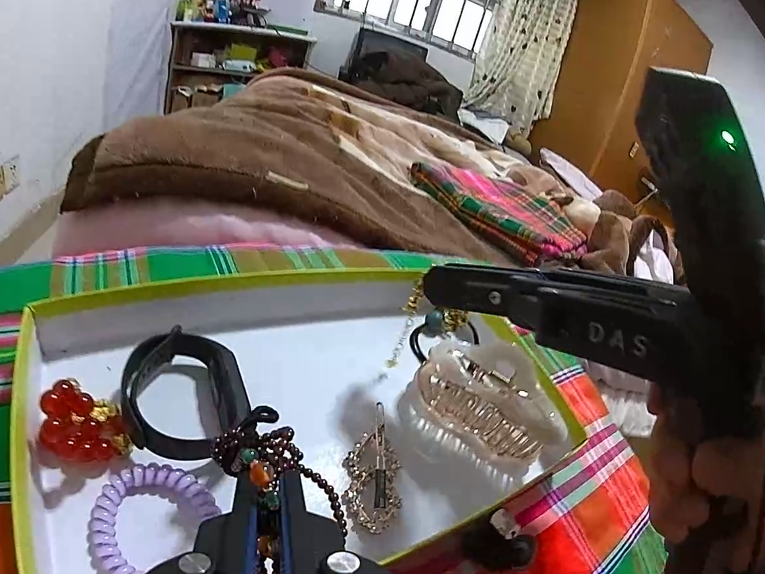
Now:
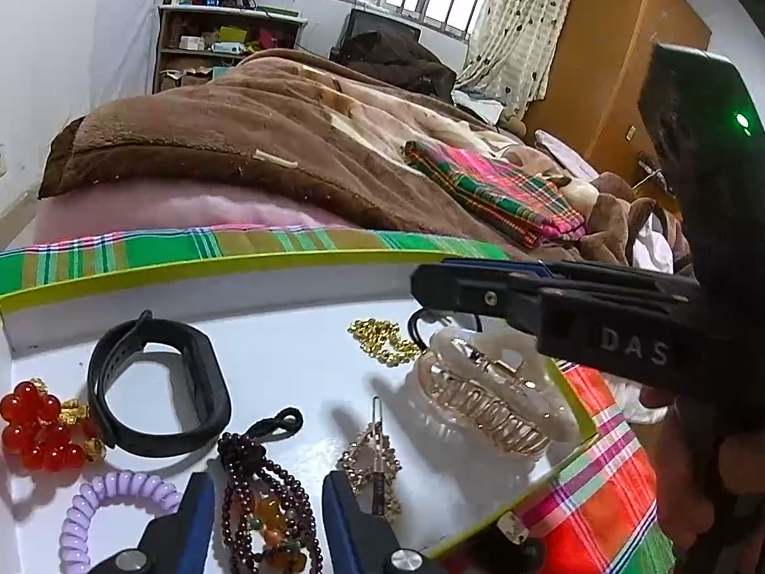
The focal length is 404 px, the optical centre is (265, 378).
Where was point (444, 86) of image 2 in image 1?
[450, 105]
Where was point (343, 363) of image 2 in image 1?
[349, 373]
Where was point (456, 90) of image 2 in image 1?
[463, 109]
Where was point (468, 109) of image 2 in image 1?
[474, 129]
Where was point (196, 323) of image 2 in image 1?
[218, 335]
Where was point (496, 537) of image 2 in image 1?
[488, 533]
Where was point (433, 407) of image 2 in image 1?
[432, 413]
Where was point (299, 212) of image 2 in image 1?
[309, 232]
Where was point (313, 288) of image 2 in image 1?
[322, 304]
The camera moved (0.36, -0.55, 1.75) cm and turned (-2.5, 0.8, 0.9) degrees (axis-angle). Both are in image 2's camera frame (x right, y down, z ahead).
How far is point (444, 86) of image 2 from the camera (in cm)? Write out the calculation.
In image 1: (450, 105)
Lens distortion: too large to triangulate
Estimated depth ~ 162.1 cm
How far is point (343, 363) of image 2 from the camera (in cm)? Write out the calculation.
In image 1: (349, 373)
Lens distortion: small
Without the rotation = (349, 373) rotated by (2.5, -0.8, -0.9) degrees = (343, 354)
Shift in y = 354 - 363 = -9 px, too small to triangulate
Estimated depth ~ 19.9 cm
